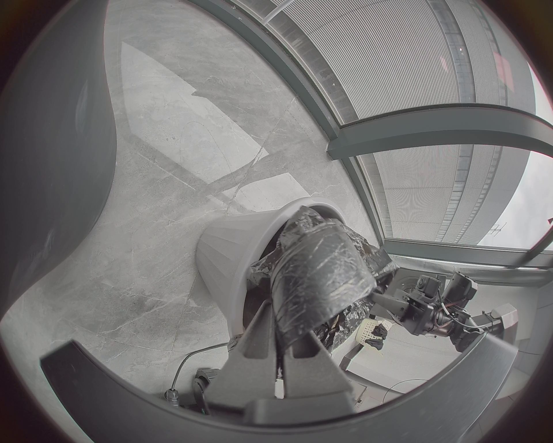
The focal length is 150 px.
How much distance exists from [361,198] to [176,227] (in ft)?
3.42

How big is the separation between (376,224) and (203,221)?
1342 mm

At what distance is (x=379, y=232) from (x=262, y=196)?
1.34 meters

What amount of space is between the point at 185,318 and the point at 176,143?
38.2 centimetres

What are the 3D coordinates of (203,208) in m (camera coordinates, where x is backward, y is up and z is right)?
(-0.301, 0.030, -0.158)

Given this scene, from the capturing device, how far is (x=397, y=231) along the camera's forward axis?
1.25m

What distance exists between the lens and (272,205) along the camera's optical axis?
0.43 meters

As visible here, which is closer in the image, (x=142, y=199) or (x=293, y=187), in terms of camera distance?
(x=142, y=199)

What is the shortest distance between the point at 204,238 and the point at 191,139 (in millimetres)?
214

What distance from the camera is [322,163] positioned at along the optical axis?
1.974 ft

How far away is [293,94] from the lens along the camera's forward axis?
0.47m

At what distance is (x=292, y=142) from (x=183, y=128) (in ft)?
1.13

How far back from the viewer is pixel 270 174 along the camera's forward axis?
1.383 feet

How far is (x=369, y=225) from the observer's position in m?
1.11

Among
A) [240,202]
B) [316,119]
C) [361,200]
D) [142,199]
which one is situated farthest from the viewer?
[361,200]

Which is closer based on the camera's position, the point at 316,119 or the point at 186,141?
the point at 186,141

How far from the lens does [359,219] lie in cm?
93.7

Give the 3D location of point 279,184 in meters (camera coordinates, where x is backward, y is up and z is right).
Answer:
(-0.446, 0.116, 0.008)

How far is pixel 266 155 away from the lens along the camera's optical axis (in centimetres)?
40.7

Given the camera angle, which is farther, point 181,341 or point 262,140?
point 262,140

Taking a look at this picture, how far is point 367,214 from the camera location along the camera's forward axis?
106.8cm

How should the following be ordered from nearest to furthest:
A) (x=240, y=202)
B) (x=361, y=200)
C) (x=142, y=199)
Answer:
(x=142, y=199) → (x=240, y=202) → (x=361, y=200)

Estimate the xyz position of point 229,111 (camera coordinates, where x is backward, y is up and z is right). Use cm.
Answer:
(-31.8, 28.4, -12.0)
